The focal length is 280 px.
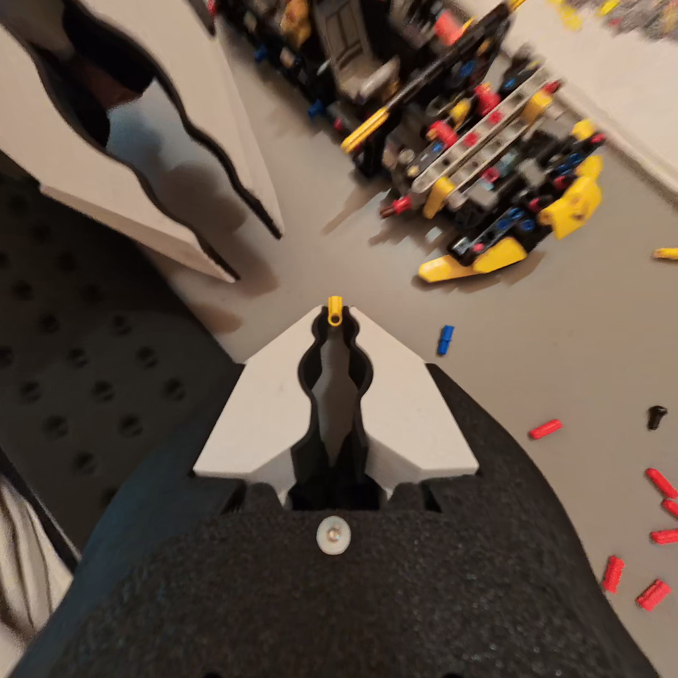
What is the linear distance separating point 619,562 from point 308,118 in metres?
0.29

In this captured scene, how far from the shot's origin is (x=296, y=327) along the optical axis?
11.5 centimetres

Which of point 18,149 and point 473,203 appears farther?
point 473,203

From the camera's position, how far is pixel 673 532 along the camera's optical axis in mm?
140

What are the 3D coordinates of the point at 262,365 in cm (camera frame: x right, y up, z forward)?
(-2.6, -0.9, 9.5)

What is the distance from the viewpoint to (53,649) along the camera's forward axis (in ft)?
0.14

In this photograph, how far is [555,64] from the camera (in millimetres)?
164

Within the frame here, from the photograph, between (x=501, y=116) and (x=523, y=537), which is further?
(x=501, y=116)

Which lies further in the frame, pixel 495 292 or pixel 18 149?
pixel 495 292

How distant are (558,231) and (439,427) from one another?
117 mm

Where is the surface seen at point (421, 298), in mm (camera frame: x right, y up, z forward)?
(46, 22, 158)

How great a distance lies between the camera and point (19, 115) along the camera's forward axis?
0.264 ft

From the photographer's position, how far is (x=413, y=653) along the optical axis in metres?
0.04

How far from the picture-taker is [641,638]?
13.7 cm

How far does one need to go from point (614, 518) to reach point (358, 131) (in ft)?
0.73

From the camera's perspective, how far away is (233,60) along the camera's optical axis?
0.17 metres

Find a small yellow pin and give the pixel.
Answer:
(334,314)

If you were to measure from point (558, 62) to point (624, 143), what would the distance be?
0.198ft
